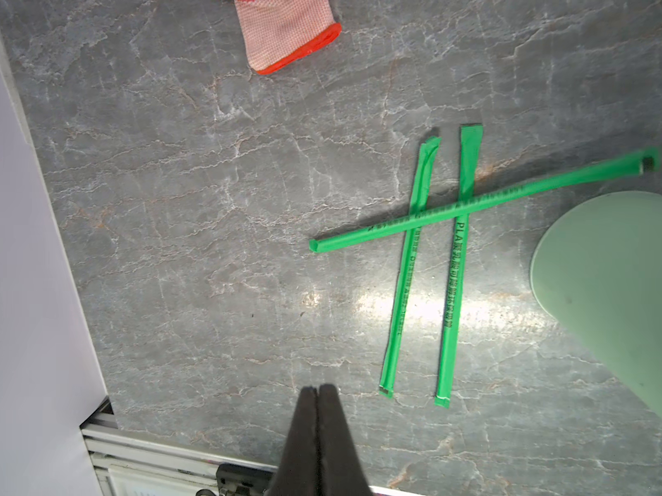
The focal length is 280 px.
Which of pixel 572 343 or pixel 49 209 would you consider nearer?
pixel 572 343

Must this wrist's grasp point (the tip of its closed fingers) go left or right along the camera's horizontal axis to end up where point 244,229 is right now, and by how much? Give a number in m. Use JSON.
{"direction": "left", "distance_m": 0.075}

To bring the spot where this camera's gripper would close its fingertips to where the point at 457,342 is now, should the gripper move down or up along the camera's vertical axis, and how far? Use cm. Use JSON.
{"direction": "down", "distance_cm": 3.1}

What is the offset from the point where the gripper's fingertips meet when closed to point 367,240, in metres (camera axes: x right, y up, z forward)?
(0.037, 0.056, 0.145)

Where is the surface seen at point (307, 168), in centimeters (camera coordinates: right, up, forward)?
(-2.0, 6.2, 23.2)

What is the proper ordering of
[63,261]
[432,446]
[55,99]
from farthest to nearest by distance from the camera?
[63,261] > [432,446] > [55,99]

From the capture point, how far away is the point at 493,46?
7.64 inches

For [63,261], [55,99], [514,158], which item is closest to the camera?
[514,158]

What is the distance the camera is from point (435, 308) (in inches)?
10.18

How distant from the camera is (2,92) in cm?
24.5

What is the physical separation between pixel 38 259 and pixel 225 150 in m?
0.29

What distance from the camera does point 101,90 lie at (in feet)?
0.76

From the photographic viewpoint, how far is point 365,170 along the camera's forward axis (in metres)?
0.23

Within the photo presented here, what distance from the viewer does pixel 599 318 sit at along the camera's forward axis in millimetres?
173

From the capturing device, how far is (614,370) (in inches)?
6.78

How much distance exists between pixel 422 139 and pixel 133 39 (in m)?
0.25

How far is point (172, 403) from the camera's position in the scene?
1.130 feet

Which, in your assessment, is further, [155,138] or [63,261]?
[63,261]

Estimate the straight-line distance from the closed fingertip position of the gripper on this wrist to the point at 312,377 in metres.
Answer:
0.22

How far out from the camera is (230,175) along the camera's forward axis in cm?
24.2

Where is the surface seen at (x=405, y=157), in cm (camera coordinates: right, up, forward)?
(5.7, 6.6, 22.1)

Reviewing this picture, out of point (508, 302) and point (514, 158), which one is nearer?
point (514, 158)

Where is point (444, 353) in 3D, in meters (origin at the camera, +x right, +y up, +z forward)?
(0.104, -0.090, 0.266)

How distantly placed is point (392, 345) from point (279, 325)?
0.11 m

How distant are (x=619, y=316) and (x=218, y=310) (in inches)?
11.89

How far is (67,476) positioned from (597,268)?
0.64 m

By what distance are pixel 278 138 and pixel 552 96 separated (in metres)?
0.20
